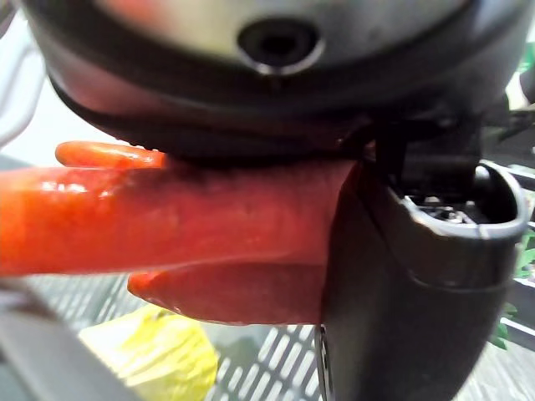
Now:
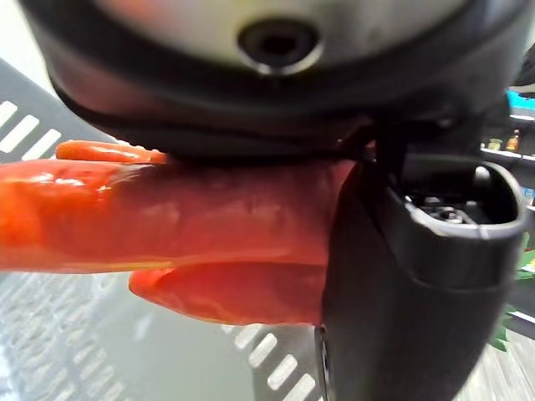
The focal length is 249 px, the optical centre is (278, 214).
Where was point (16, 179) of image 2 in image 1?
moved
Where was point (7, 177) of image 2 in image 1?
moved
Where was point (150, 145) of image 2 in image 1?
on the gripper
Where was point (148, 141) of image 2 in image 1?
on the gripper
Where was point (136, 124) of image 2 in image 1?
on the gripper
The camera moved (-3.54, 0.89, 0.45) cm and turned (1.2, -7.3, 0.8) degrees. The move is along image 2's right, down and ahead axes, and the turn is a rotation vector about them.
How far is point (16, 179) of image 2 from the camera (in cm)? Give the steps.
Match in image 1: it moved, so can't triangulate
Depth: about 6.6 cm
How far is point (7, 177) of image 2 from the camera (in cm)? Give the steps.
Match in image 1: it moved, so can't triangulate
Depth: about 6.6 cm
